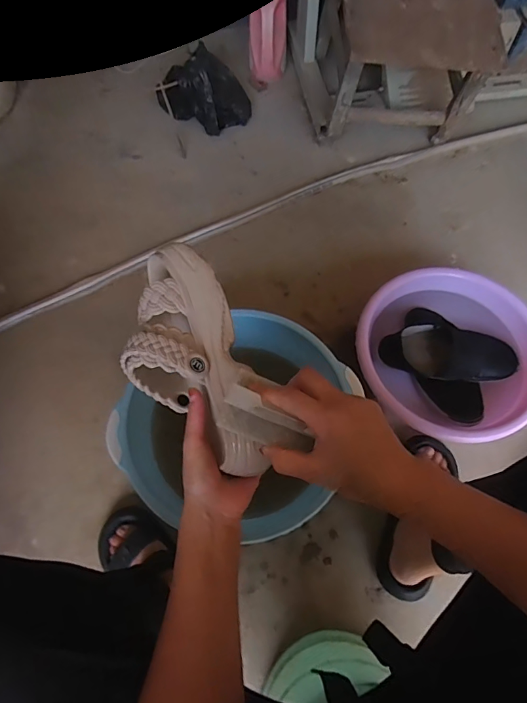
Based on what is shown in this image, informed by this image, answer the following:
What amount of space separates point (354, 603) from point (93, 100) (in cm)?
142.1

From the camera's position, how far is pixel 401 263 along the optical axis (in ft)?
3.314

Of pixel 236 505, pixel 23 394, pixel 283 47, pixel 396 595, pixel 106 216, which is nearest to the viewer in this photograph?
pixel 236 505

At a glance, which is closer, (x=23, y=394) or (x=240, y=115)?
(x=23, y=394)

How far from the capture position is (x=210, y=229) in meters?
1.049

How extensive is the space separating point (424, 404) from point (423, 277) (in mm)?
244

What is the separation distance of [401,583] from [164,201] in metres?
0.987

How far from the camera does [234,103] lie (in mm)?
1164

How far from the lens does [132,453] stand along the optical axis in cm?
66.3

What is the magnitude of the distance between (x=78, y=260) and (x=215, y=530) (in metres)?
0.852

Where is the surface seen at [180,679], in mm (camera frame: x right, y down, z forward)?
(-63, 251, 328)

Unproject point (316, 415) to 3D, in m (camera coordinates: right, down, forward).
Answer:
(0.044, 0.052, 0.351)

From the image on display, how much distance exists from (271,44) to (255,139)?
0.844 feet

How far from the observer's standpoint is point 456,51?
0.892 m

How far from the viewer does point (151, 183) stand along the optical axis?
112.4 centimetres

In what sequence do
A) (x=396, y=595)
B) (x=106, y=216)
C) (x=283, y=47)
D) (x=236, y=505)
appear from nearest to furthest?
(x=236, y=505)
(x=396, y=595)
(x=106, y=216)
(x=283, y=47)

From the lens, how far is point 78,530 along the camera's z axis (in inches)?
29.71

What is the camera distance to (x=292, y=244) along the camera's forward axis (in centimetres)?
101.9

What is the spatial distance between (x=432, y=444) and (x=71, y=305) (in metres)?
0.802

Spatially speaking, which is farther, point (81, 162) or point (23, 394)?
point (81, 162)

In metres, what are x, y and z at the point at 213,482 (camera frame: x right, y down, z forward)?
(-0.050, 0.130, 0.425)

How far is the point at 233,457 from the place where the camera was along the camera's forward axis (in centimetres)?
41.8

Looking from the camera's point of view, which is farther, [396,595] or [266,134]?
[266,134]
